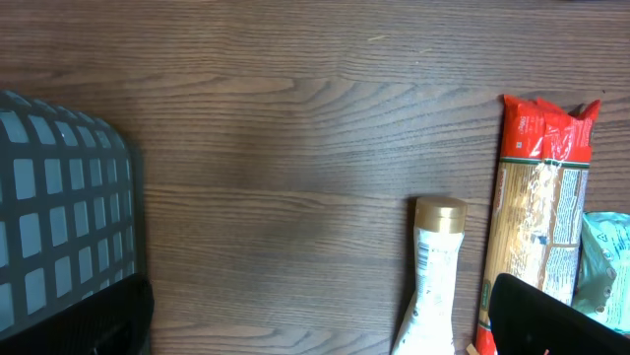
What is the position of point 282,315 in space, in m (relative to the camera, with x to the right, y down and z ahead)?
(-0.041, 0.161, 0.377)

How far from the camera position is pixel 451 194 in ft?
1.175

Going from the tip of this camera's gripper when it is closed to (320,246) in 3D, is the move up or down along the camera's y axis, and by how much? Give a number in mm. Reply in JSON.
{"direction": "down", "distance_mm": 44}

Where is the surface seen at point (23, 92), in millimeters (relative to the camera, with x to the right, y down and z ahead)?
(-343, -100, 369)

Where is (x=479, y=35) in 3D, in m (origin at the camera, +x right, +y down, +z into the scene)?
(0.177, -0.155, 0.343)

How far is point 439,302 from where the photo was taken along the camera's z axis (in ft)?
1.029

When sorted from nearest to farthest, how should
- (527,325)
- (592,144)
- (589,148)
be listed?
(527,325) → (589,148) → (592,144)

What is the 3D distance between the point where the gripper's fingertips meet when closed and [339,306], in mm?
302

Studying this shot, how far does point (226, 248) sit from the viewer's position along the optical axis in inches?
14.70

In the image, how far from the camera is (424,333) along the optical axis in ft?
1.056

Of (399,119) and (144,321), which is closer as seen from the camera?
(144,321)

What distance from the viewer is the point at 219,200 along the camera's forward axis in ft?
1.212

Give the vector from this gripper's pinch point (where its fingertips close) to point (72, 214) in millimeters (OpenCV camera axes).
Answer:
(-187, -6, 148)

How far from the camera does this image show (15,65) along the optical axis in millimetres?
367

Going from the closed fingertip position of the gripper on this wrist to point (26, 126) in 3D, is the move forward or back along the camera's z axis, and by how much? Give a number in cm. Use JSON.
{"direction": "forward", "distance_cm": 11.5}

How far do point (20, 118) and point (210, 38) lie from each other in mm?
203

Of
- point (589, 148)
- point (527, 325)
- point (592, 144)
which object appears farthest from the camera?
point (592, 144)

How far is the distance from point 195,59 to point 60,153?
0.580ft

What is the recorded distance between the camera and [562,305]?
0.232 feet

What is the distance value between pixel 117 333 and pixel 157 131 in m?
0.328

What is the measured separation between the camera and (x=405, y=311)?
0.370 metres

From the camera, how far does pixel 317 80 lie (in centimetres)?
35.4

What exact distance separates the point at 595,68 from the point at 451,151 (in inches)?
6.88

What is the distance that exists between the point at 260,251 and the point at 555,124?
33.7 centimetres

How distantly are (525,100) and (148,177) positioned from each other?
0.433 m

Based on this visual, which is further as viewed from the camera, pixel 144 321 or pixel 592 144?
pixel 592 144

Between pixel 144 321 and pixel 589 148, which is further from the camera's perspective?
pixel 589 148
